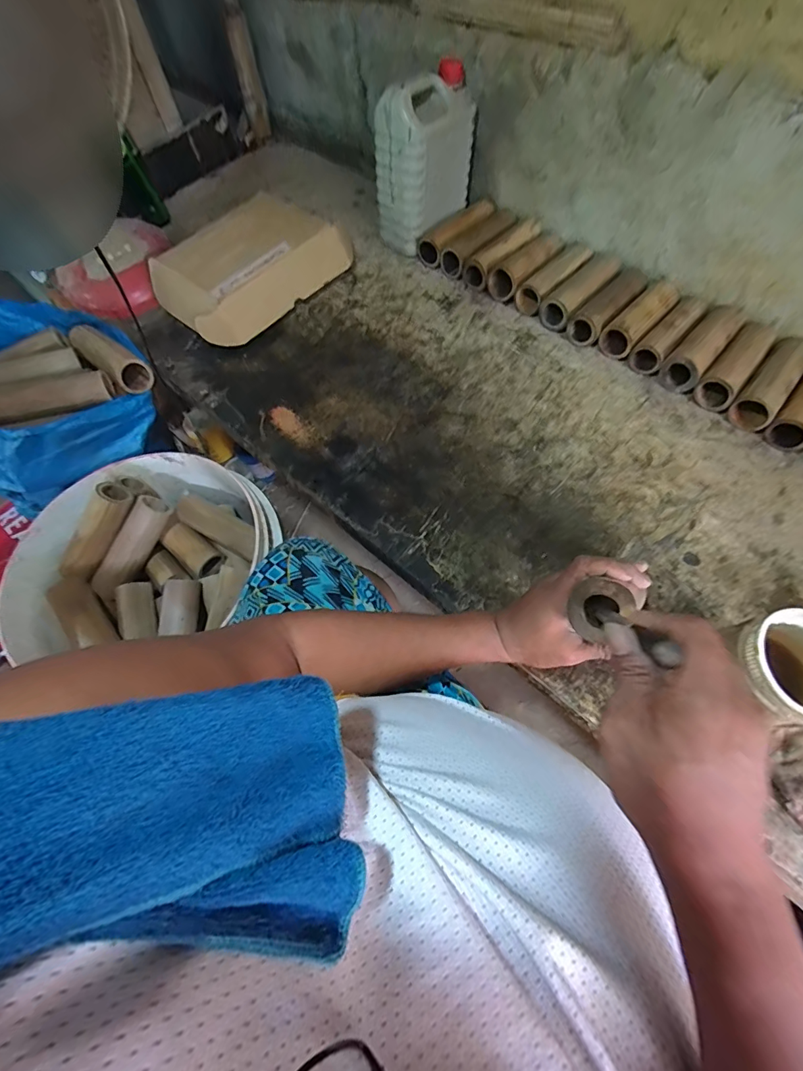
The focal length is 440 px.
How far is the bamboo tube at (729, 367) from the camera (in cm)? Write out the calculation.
Opposite edges: (764, 324), (703, 408)
Real span ≈ 16.3 cm
Span in the image = √((764 − 703)² + (408 − 324)²) = 104 px
Distance from the camera = focal length × real span ÷ span in the image = 440 × 16.3 ÷ 104 = 69.0 cm
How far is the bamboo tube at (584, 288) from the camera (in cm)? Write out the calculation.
Opposite edges: (614, 256), (546, 328)
Real span ≈ 17.3 cm
Span in the image = √((614 − 546)² + (328 − 256)²) = 99 px
Distance from the camera = focal length × real span ÷ span in the image = 440 × 17.3 ÷ 99 = 76.9 cm
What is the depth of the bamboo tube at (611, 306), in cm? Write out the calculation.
Opposite edges: (638, 270), (572, 342)
Real span ≈ 16.5 cm
Span in the image = √((638 − 572)² + (342 − 270)²) = 98 px
Distance from the camera = focal length × real span ÷ span in the image = 440 × 16.5 ÷ 98 = 74.1 cm
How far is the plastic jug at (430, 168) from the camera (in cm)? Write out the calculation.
Opposite edges: (415, 76), (413, 256)
Real span ≈ 32.4 cm
Span in the image = √((415 − 413)² + (256 − 76)²) = 180 px
Distance from the camera = focal length × real span ÷ span in the image = 440 × 32.4 ÷ 180 = 79.2 cm
